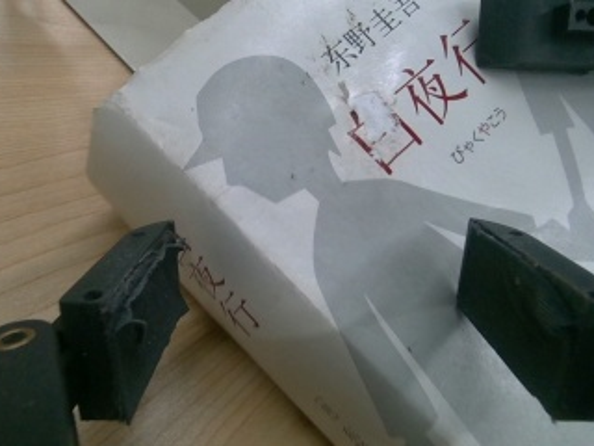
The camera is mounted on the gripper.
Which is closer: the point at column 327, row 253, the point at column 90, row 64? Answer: The point at column 327, row 253.
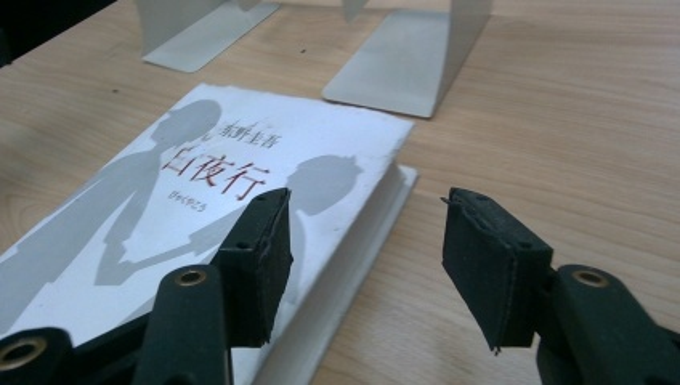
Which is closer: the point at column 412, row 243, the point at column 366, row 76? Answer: The point at column 412, row 243.
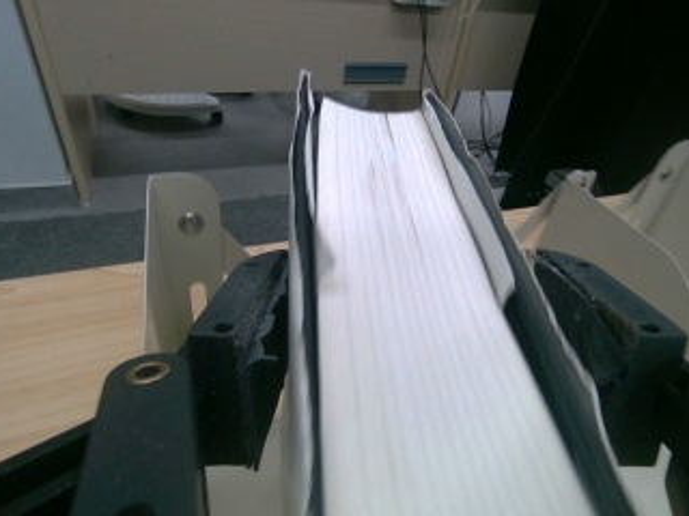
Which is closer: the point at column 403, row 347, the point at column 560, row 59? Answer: The point at column 403, row 347.
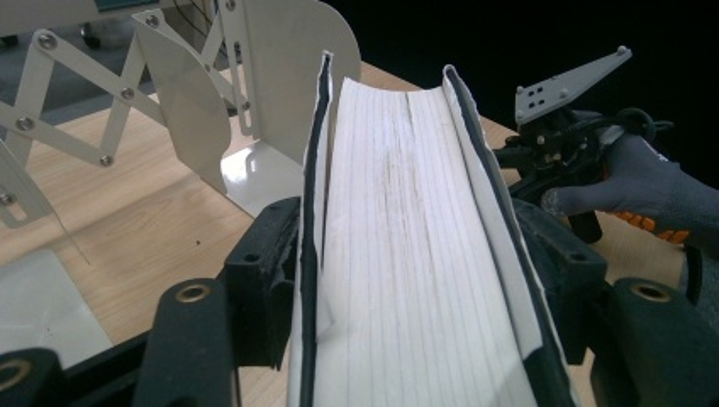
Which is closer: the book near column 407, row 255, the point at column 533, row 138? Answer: The book near column 407, row 255.
